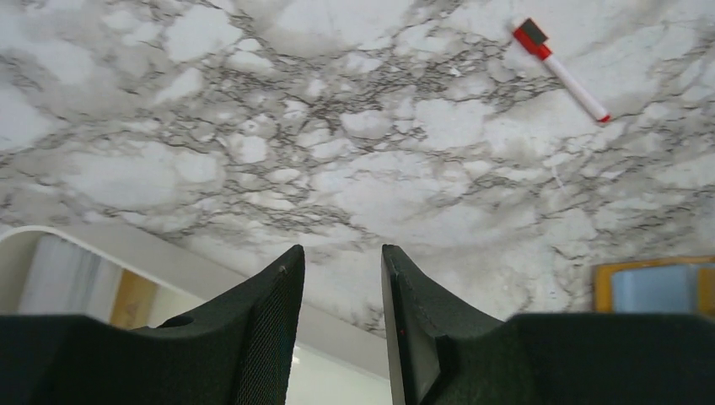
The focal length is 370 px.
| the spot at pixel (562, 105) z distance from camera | 298 mm. |
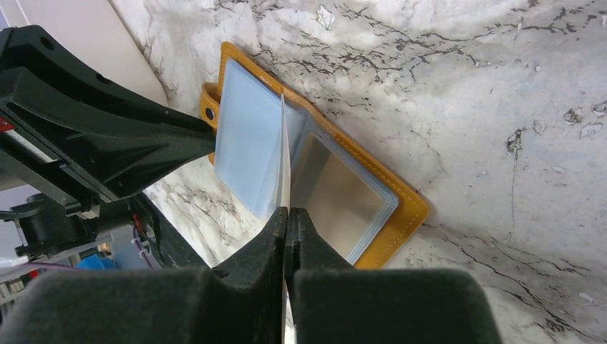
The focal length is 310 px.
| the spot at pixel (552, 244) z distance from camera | 108 mm. |
